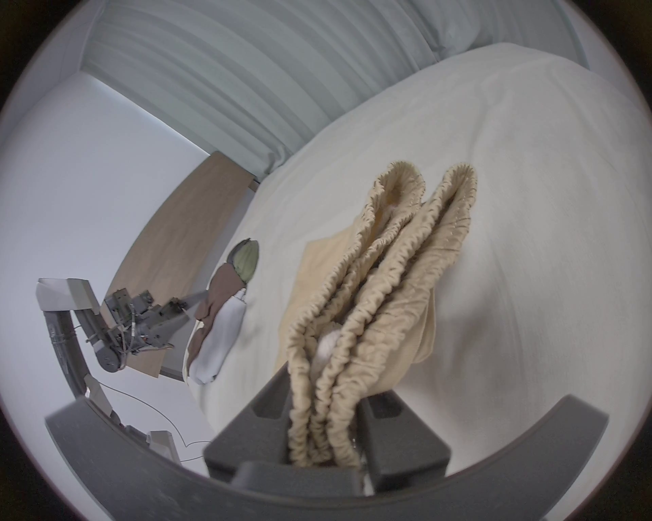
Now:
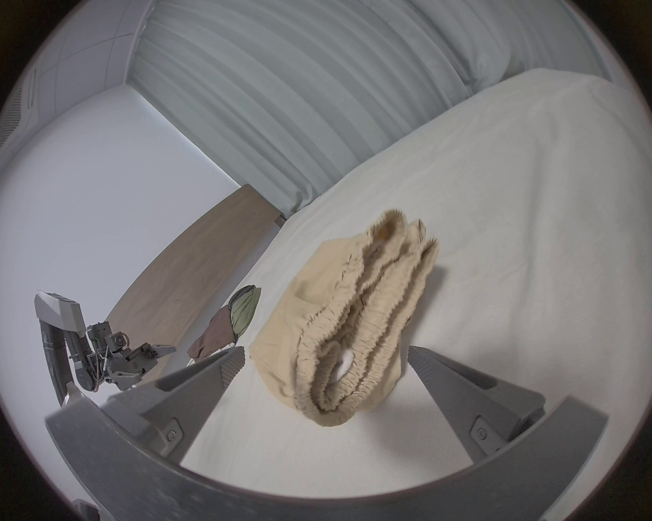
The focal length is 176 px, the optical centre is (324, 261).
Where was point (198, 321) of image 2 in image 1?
[191, 292]
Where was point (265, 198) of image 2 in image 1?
[236, 164]
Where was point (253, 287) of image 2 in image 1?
[248, 240]
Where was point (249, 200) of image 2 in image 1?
[220, 167]
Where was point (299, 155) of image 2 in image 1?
[270, 117]
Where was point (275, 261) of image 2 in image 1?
[263, 217]
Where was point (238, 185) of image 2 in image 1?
[207, 153]
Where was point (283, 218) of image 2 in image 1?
[256, 181]
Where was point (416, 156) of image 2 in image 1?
[388, 113]
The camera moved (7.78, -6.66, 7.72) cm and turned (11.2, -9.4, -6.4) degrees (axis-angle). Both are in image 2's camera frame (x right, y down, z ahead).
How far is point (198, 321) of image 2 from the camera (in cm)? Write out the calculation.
In image 1: (191, 292)
Lens distortion: too large to triangulate
Depth: about 80.5 cm
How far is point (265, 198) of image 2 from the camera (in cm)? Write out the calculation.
In image 1: (236, 164)
Lens distortion: too large to triangulate
Depth: about 133.9 cm
